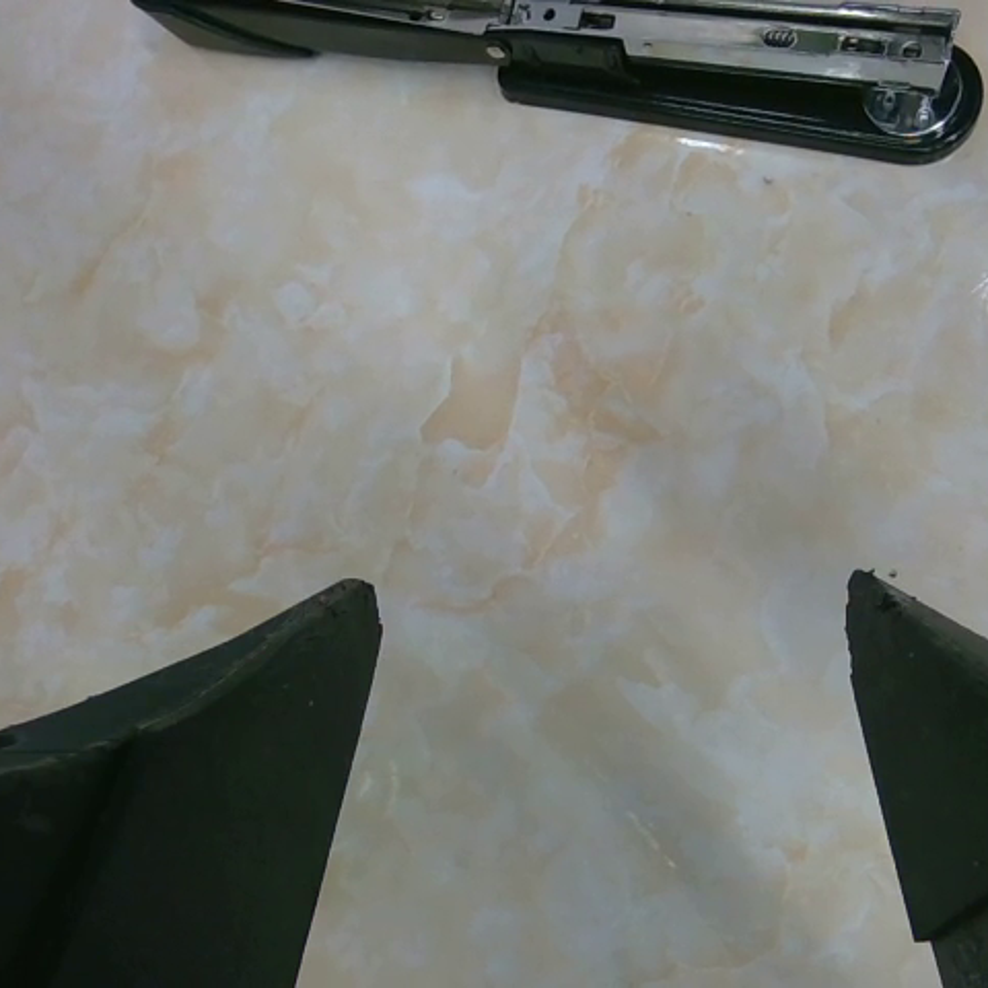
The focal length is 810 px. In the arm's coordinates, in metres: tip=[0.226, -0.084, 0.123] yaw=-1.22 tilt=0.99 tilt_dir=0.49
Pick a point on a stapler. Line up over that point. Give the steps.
Stapler: pixel (871, 81)
Where the gripper would land: (685, 589)
Offset right in the image ~ 0.060 m
Offset up in the image ~ 0.143 m
Image right, in the arm's axes = (cos(yaw), sin(yaw)) = (cos(-1.22), sin(-1.22)) = (0.344, -0.939)
Image up, in the arm's axes = (-sin(yaw), cos(yaw)) = (0.939, 0.344)
Move = offset right * image right + offset up * image up = 0.060 * (0.344, -0.939) + 0.143 * (0.939, 0.344) = (0.155, -0.007) m
New position = tip + move = (0.226, -0.084) + (0.155, -0.007) = (0.381, -0.091) m
Distance to move = sqrt(0.155**2 + (-0.007)**2) = 0.155 m
Lined up already (within 0.02 m)? 0.155 >= 0.02, so no
